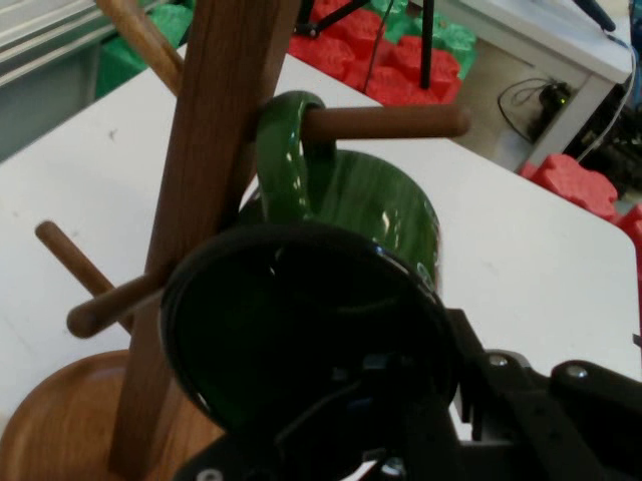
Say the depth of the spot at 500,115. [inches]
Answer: Around 84.4 in.
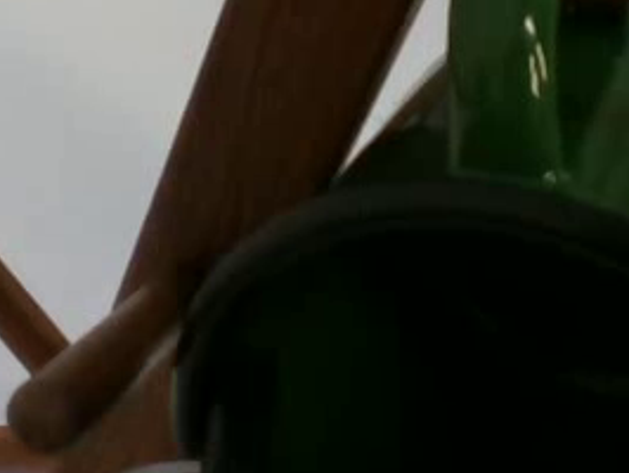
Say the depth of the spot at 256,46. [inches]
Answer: Around 7.7 in.
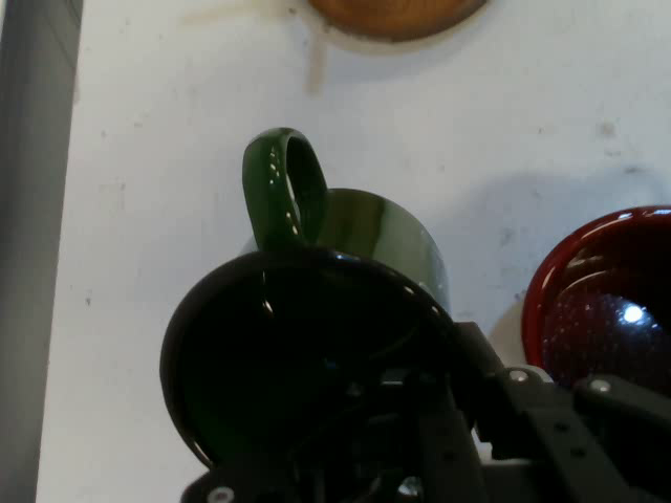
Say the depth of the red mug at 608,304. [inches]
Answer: Around 12.8 in.
